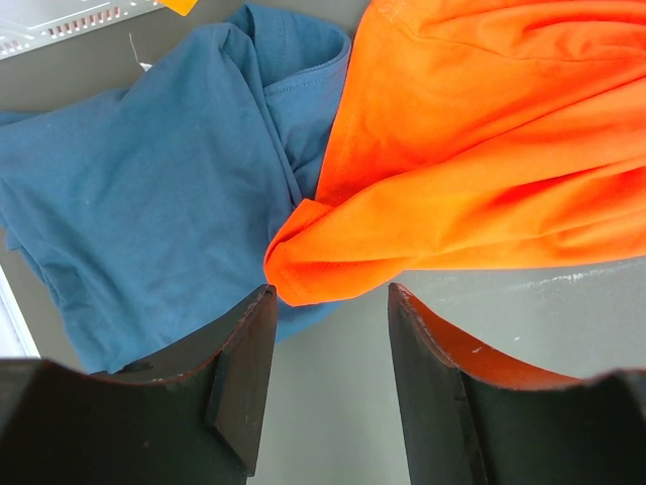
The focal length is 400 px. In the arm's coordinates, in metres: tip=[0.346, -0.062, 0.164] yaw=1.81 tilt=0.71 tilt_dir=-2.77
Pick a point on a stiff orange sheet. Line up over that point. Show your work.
Stiff orange sheet: at (488, 146)
Spot straight below the gripper: (348, 249)
Gap right in the image: about 0.083 m
Gap up in the image: about 0.062 m
Image right, in the arm's axes = (cos(yaw), sin(yaw)) = (cos(1.81), sin(1.81)) = (-0.237, 0.972)
Image up, in the arm's axes = (-sin(yaw), cos(yaw)) = (-0.972, -0.237)
Move = gap right * image right + gap up * image up = 0.083 * (-0.237, 0.972) + 0.062 * (-0.972, -0.237) = (-0.080, 0.066) m
New position = tip + move = (0.346, -0.062) + (-0.080, 0.066) = (0.266, 0.004) m
Distance to move = sqrt((-0.080)^2 + 0.066^2) = 0.104 m
Lined up before moving (within 0.02 m)? 0.104 >= 0.02, so no
